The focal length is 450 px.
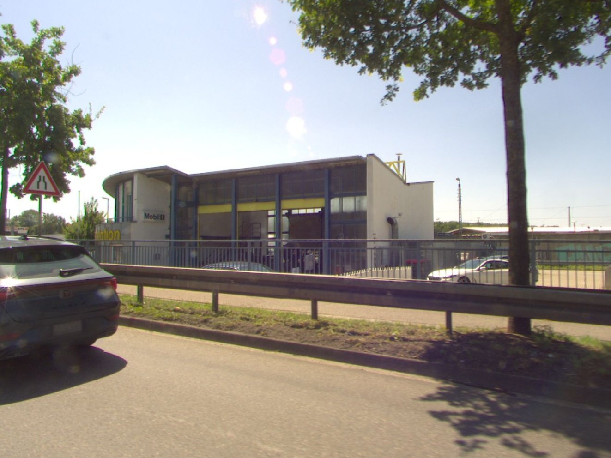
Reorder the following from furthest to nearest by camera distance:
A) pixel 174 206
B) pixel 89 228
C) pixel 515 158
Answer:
pixel 89 228 > pixel 174 206 > pixel 515 158

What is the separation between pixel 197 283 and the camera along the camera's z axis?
748 cm

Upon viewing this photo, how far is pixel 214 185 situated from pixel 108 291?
2293 centimetres

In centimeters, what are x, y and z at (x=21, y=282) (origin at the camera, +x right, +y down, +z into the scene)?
(-277, 50, 463)

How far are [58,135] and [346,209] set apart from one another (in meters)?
14.3

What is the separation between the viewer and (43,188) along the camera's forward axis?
10.5m

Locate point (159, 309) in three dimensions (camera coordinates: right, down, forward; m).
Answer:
(-2.43, 1.28, 7.76)

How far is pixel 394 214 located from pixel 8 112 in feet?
58.5

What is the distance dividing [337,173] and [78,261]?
61.7ft

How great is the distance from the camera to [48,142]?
460 inches

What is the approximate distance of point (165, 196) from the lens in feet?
96.4

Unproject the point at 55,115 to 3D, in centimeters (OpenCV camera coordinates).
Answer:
(-602, -263, 1133)

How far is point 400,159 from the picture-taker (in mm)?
27684

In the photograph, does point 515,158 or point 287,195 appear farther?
point 287,195

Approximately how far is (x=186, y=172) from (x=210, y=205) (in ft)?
7.95

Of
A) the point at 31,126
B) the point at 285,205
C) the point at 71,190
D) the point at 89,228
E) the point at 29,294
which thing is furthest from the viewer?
the point at 89,228

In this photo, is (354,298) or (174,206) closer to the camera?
(354,298)

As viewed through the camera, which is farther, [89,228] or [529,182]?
[89,228]

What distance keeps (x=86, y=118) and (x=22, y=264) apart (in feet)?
31.6

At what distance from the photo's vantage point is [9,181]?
1229 centimetres

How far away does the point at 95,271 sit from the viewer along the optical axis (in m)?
5.36

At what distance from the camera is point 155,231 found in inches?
1129

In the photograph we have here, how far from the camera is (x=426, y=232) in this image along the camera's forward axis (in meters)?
29.8
